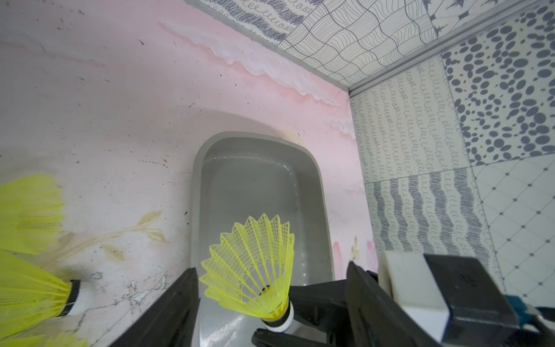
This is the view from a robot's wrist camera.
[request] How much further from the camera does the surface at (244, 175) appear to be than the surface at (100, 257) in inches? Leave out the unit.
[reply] 5.3
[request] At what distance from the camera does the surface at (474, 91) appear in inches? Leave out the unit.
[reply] 20.5
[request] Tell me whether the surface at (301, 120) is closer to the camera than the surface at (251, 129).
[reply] No
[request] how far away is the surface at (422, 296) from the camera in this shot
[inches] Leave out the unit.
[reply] 3.6
